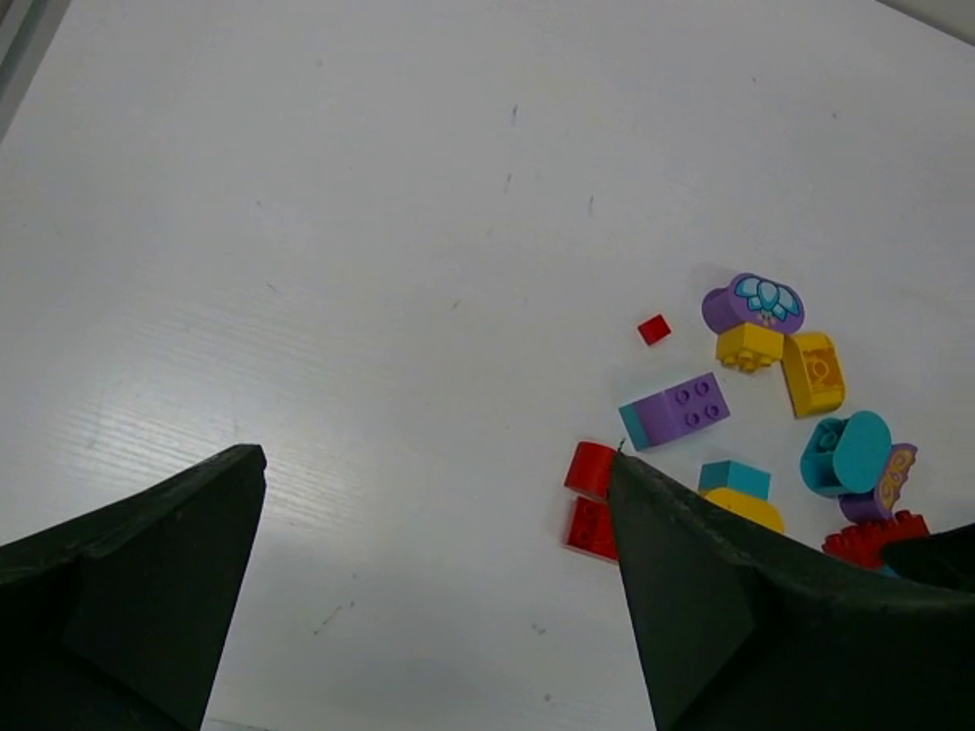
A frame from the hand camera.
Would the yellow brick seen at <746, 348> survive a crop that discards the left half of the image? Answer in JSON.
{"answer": "yes"}
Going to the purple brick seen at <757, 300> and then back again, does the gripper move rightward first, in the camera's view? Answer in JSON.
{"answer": "yes"}
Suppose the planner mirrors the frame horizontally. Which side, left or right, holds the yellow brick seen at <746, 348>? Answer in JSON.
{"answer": "left"}
